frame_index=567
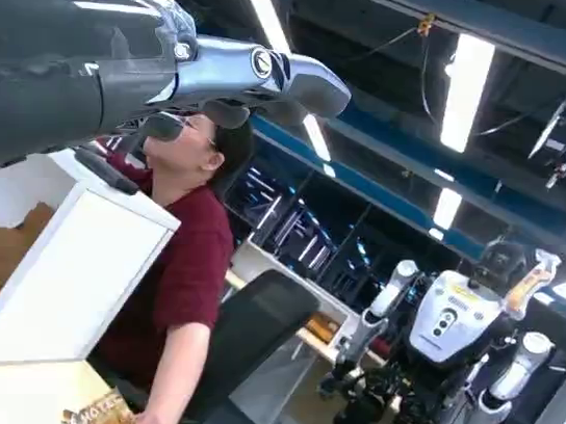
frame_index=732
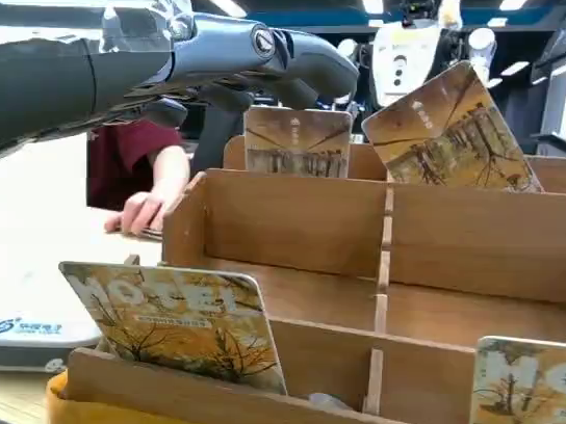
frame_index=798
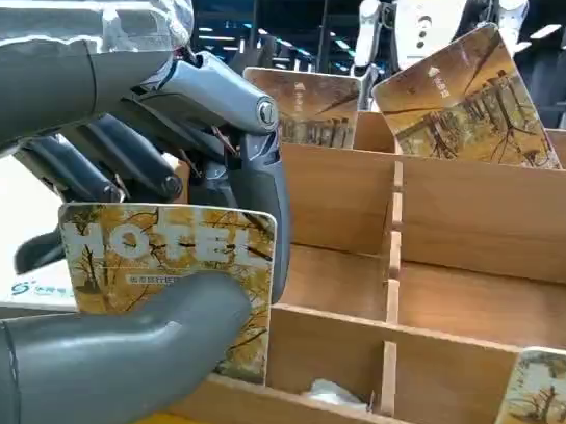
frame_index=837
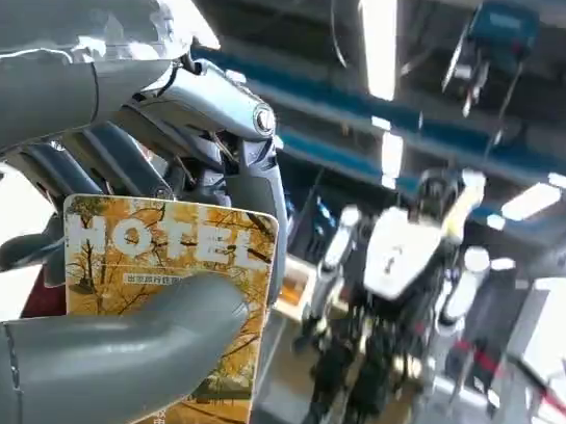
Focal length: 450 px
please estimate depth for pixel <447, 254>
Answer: approximately 189.7 centimetres
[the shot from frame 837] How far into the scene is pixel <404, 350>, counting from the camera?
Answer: approximately 181.9 centimetres
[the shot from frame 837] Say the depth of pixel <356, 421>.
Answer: approximately 181.1 centimetres
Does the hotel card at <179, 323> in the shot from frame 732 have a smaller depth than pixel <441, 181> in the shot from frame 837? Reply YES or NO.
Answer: YES
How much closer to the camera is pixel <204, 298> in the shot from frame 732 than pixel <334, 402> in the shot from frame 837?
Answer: 171.8 centimetres
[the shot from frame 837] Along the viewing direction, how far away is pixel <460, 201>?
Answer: approximately 195.0 centimetres
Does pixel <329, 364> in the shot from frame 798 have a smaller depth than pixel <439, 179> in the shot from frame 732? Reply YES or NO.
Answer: YES
